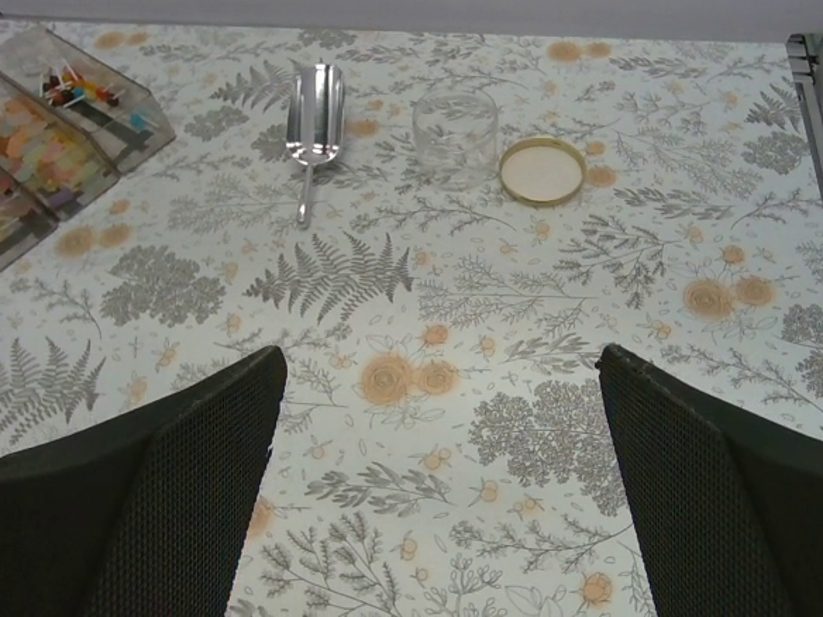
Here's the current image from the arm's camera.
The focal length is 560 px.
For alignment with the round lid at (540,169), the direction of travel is right.
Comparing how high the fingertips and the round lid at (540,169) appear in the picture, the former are lower.
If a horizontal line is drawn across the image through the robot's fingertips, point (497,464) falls below it.
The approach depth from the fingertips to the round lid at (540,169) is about 37cm.
